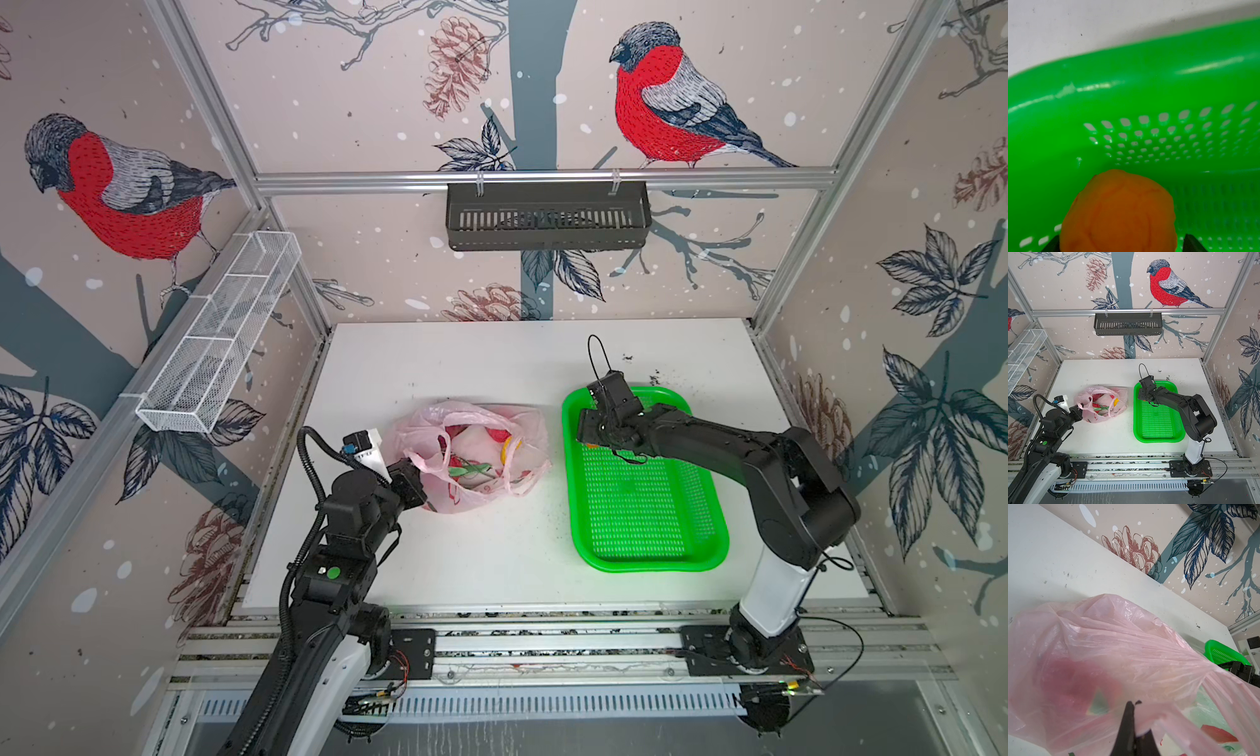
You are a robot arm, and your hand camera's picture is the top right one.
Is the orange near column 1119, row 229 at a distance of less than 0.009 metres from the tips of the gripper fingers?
No
